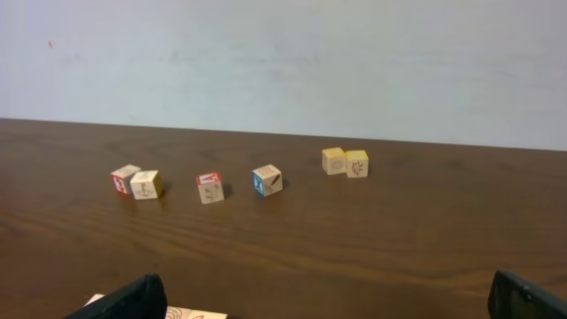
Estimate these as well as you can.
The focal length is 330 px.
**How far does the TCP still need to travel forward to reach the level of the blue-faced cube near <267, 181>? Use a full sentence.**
Looking down the gripper's axis, the fingertips are behind the blue-faced cube near <267, 181> by 321 millimetres.

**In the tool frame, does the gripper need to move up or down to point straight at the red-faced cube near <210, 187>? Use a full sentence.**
To aim directly at the red-faced cube near <210, 187>, the end effector must shift, in its own frame, down.

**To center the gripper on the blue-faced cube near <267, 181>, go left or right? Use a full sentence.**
The lateral correction needed for the blue-faced cube near <267, 181> is to the left.

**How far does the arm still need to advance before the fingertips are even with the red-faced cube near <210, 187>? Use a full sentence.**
The approach-axis offset between the TCP and the red-faced cube near <210, 187> is 310 millimetres.

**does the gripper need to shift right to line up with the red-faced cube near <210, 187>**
no

